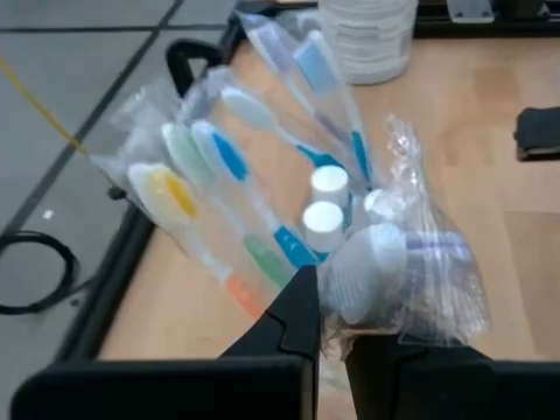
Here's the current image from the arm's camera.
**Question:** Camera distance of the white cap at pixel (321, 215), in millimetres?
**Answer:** about 212 mm

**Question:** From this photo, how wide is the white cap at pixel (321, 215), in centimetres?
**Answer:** about 2.1 cm

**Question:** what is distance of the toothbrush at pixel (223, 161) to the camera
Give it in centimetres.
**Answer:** about 15.3 cm

